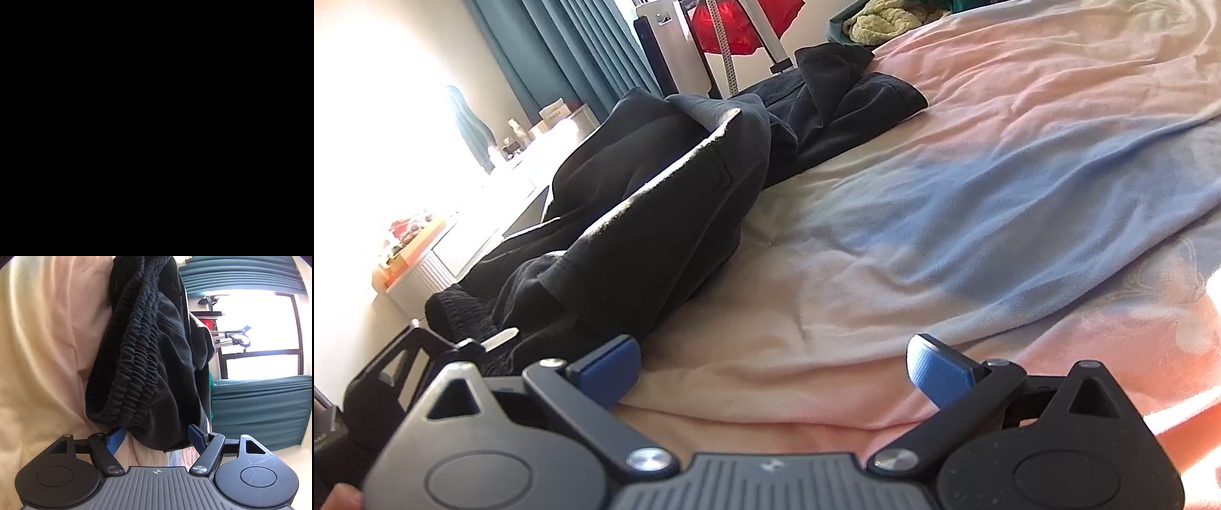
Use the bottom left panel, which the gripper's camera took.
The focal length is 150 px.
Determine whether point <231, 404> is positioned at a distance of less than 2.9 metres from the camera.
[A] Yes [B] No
A
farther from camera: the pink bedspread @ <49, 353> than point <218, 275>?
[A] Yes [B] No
B
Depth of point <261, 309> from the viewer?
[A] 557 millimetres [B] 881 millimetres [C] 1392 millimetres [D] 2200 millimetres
C
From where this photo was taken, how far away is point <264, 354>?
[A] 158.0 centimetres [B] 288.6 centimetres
A
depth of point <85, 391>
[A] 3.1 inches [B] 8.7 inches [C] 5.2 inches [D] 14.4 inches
C
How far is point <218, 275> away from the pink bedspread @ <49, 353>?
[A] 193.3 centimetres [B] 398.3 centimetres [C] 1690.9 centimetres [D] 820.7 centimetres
A
